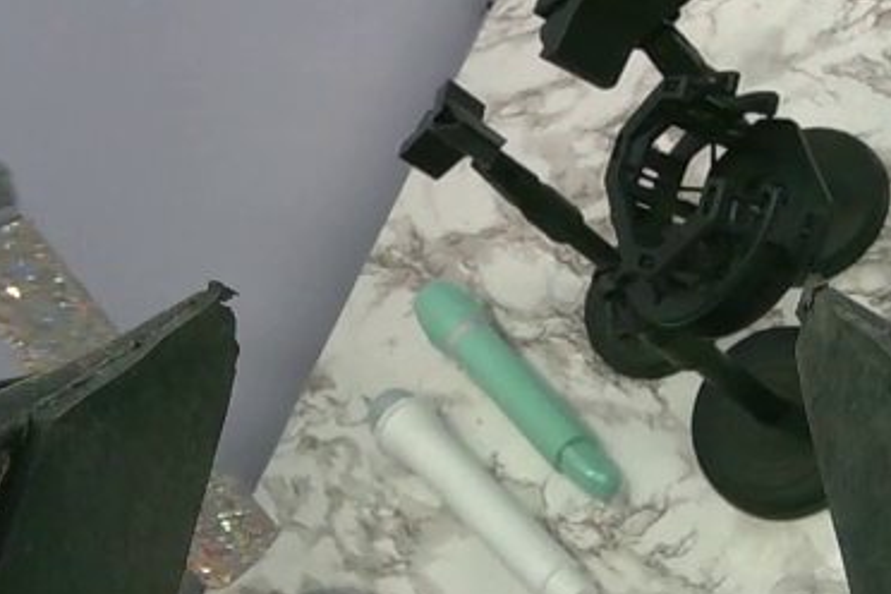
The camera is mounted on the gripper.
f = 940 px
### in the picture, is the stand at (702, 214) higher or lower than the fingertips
higher

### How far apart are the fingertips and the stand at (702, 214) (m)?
0.196

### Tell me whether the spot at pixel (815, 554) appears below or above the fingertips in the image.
below

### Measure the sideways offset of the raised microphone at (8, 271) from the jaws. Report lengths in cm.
left by 22.4

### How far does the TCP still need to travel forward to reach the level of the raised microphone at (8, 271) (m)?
0.150

